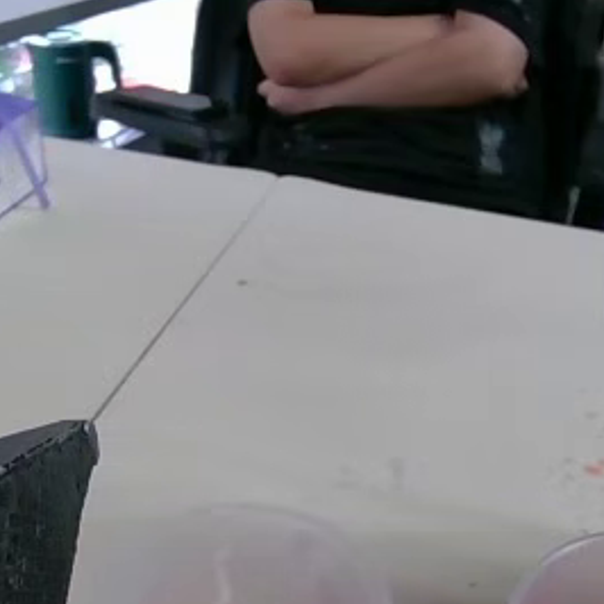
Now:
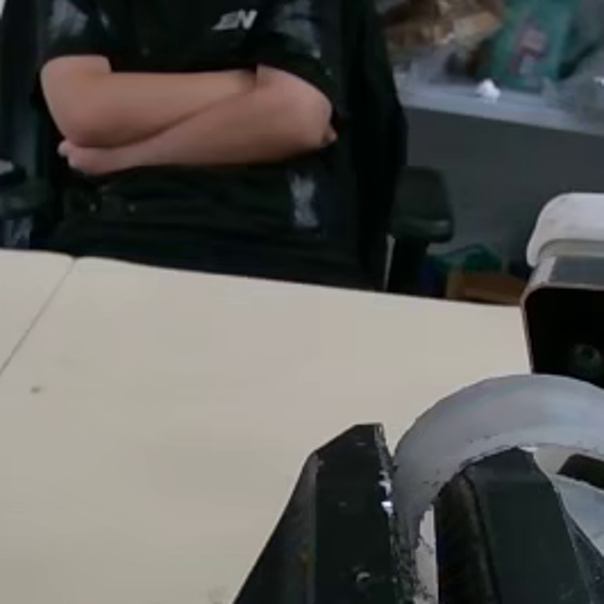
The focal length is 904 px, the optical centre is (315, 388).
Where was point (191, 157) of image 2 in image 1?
[385, 99]
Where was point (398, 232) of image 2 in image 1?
[584, 183]
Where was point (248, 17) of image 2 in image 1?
out of view
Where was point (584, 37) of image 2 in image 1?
out of view
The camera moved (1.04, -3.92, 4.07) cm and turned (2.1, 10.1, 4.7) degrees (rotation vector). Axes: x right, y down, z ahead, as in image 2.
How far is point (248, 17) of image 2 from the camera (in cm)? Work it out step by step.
In image 1: out of view, so can't triangulate
Depth by eye ≈ 110.9 cm
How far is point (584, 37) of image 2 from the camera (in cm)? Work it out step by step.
In image 1: out of view, so can't triangulate
Depth by eye ≈ 146.0 cm
